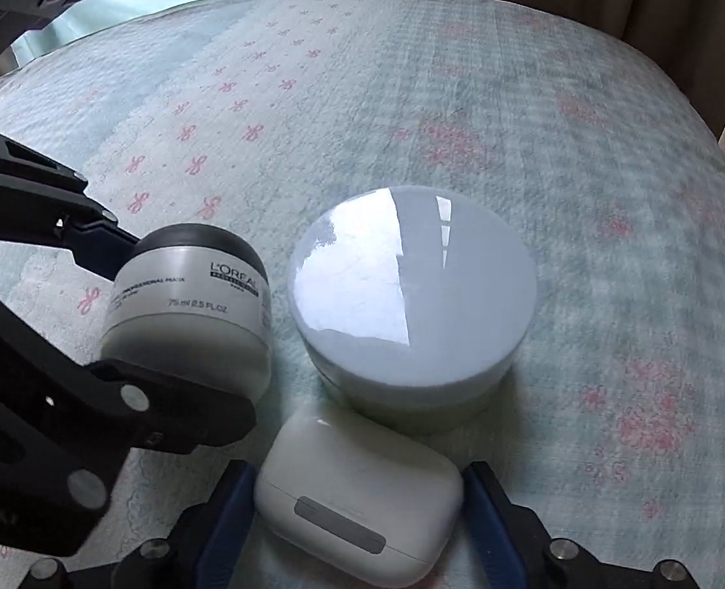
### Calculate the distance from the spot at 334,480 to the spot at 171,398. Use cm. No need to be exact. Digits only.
5

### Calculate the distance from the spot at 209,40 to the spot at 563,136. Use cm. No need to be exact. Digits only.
34

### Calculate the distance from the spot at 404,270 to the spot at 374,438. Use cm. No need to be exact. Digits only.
5

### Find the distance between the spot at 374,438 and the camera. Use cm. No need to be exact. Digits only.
10

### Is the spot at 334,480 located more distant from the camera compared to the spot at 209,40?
no

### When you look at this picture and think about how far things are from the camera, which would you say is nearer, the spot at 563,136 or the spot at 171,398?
spot at 171,398

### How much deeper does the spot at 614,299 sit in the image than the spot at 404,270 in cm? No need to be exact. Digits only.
4

